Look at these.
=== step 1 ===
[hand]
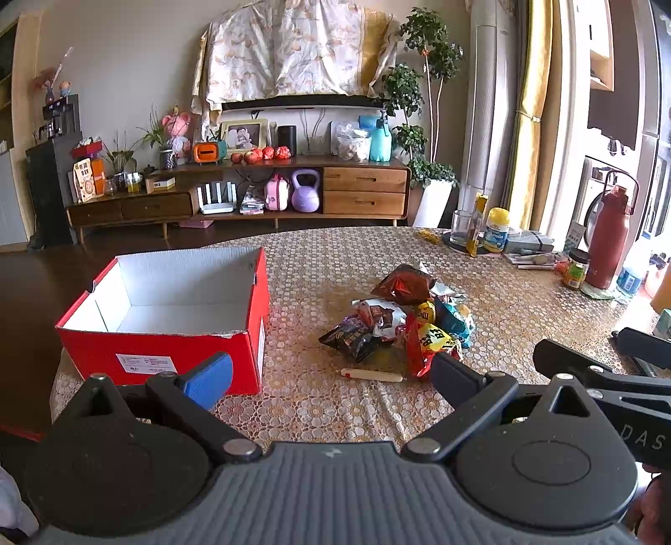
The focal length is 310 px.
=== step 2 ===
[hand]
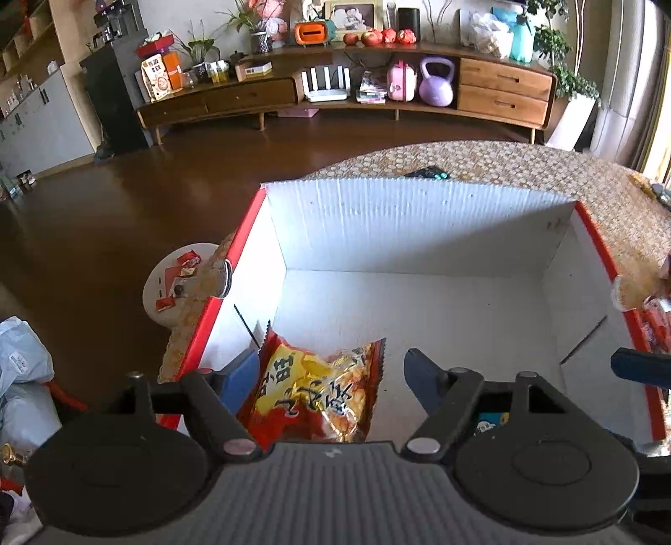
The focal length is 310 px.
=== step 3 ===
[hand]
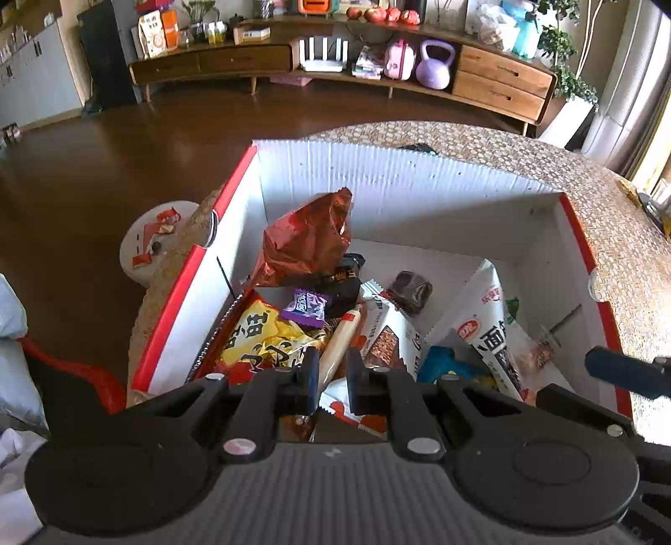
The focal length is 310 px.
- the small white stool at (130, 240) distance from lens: 71.8 cm.
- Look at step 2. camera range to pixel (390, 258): 29.5 cm.
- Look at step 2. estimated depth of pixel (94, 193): 165.3 cm.
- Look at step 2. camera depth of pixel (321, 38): 128.1 cm.
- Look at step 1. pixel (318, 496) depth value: 4.6 cm.
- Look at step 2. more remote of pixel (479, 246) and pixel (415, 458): Pixel (479, 246).
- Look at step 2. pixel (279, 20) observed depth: 133.1 cm.
